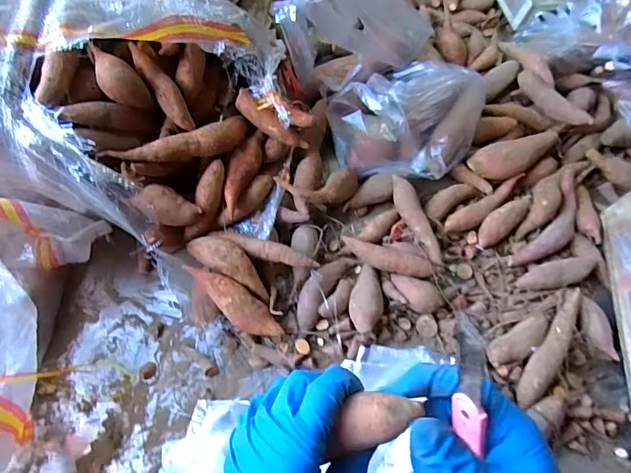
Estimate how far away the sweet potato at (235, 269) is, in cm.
54.4
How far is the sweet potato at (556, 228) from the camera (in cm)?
61.0
